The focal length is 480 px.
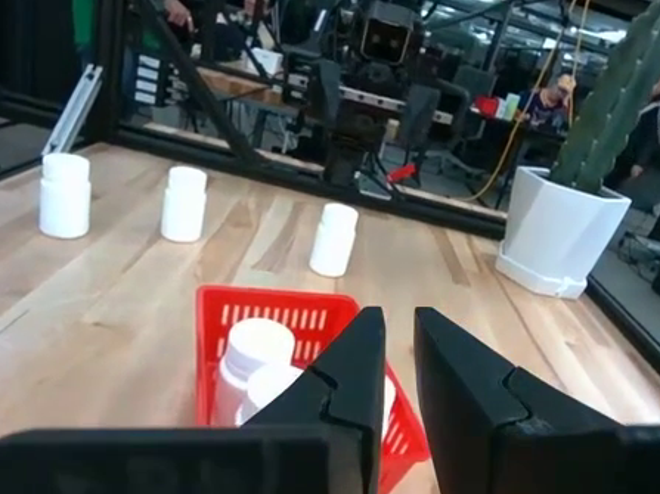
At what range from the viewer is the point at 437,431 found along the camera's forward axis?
0.086m

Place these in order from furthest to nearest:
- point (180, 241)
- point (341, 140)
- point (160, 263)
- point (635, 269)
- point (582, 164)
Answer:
1. point (635, 269)
2. point (341, 140)
3. point (582, 164)
4. point (180, 241)
5. point (160, 263)

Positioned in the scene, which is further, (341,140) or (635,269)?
(635,269)

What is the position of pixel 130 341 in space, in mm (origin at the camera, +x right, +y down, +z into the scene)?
(-144, 69, 356)

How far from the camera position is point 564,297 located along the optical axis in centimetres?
61.6

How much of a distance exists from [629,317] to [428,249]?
0.265 metres

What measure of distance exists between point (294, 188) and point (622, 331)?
0.500 m

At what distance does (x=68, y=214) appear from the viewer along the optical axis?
18.07 inches

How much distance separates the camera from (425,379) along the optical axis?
0.304ft

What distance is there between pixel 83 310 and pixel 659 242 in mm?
4110

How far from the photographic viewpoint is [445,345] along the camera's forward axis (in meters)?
0.083

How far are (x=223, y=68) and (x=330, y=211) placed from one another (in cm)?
154.8

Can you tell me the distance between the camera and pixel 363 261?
0.575 metres

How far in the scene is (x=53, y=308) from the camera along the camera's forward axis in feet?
1.214

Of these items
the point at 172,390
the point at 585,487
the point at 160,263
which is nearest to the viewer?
the point at 585,487

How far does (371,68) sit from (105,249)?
315 mm

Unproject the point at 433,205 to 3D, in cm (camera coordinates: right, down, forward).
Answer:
(17.5, -7.0, 79.8)

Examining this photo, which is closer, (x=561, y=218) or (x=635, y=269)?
(x=561, y=218)

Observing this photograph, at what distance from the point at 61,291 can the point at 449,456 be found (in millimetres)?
390

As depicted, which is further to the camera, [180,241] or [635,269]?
[635,269]

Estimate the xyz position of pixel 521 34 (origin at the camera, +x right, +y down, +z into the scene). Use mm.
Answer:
(1478, -1634, 3583)

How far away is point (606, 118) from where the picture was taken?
53.9 centimetres

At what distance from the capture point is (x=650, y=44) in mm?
501
